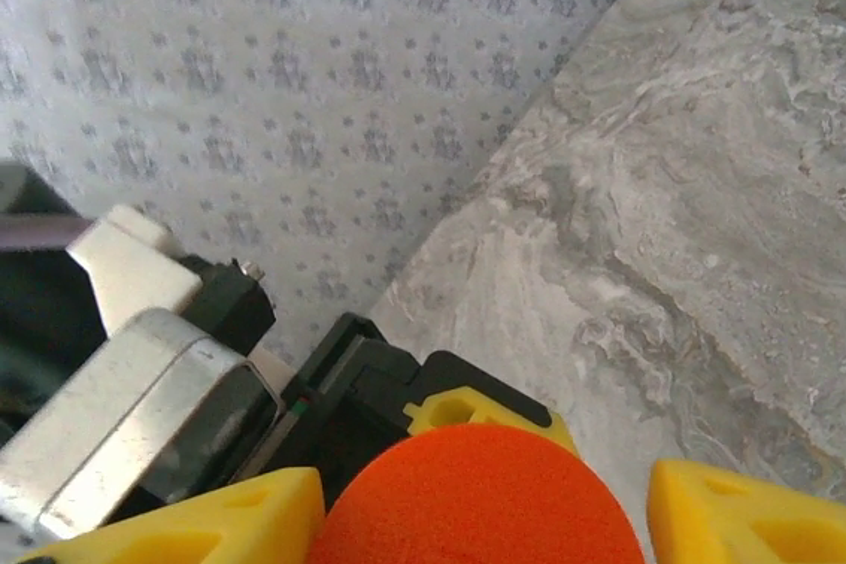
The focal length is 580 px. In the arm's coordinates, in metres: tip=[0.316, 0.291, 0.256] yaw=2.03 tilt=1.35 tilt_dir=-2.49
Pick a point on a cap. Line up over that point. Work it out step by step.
Cap: pixel (478, 524)
Spot straight below the gripper: (486, 491)
Gap right in the picture ~ 0.003 m
Gap up in the picture ~ -0.009 m
Picture right, in the arm's axes = (cos(yaw), sin(yaw)) = (cos(2.03), sin(2.03)) = (-0.443, 0.896)
Picture up, in the arm's axes = (-sin(yaw), cos(yaw)) = (-0.896, -0.443)
Move = gap right * picture right + gap up * picture up = 0.003 * (-0.443, 0.896) + (-0.009) * (-0.896, -0.443) = (0.007, 0.007) m
New position = tip + move = (0.316, 0.291) + (0.007, 0.007) = (0.323, 0.298) m
Length of the move = sqrt(0.007**2 + 0.007**2) = 0.010 m
Lined up before the move (within 0.02 m)? 0.010 < 0.02, so yes
